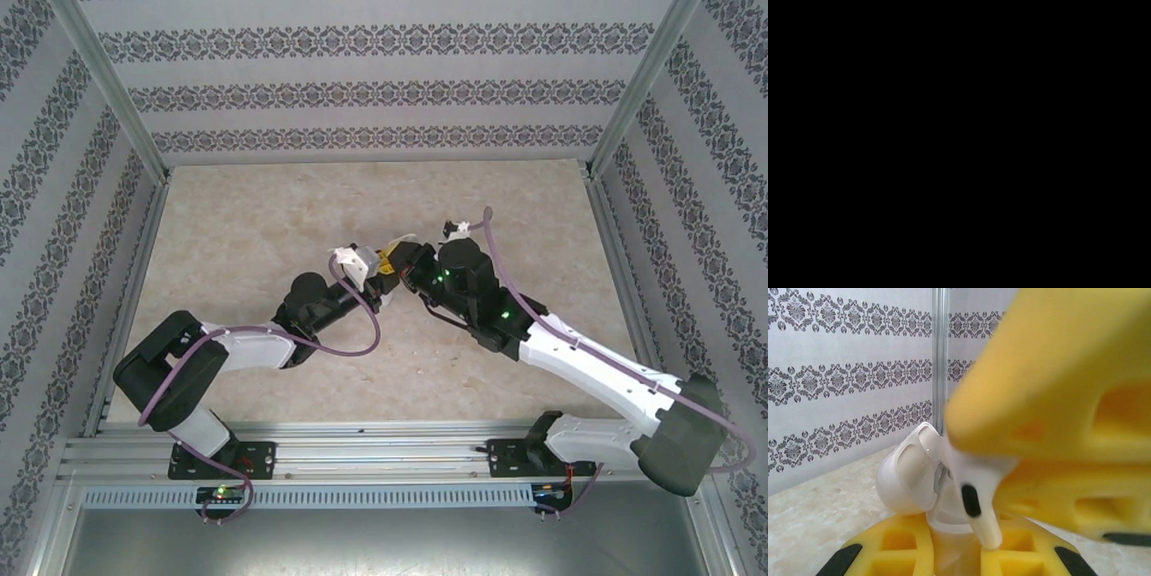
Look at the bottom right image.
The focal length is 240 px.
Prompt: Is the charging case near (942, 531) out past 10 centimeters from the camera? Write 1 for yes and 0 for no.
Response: 0

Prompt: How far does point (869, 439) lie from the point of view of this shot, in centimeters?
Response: 63.6 centimeters

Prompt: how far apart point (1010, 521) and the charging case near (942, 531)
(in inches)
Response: 0.9 inches

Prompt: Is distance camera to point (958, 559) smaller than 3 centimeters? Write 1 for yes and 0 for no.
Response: 0

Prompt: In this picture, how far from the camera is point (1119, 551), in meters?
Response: 0.358 meters

